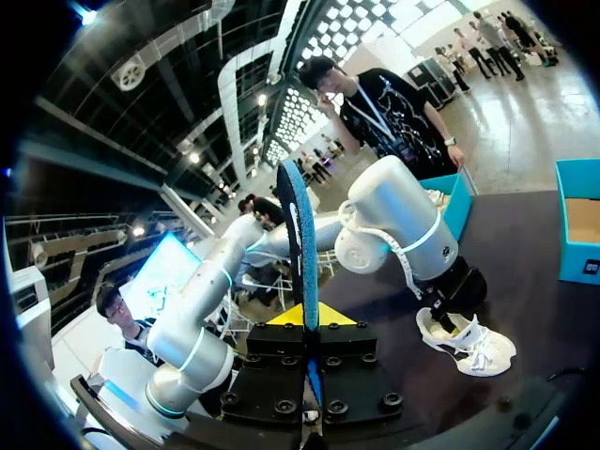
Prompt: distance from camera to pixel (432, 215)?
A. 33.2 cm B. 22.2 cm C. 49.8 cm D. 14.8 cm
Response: B.

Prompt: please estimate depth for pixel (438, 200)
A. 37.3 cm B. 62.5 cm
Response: B.

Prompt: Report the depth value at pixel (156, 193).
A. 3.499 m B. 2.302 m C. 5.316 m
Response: C.

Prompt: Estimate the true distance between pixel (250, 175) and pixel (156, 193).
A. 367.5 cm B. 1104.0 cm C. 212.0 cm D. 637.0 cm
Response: A.

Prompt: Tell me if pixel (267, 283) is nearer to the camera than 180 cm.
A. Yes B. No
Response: B.

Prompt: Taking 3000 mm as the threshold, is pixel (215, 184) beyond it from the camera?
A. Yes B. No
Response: A.

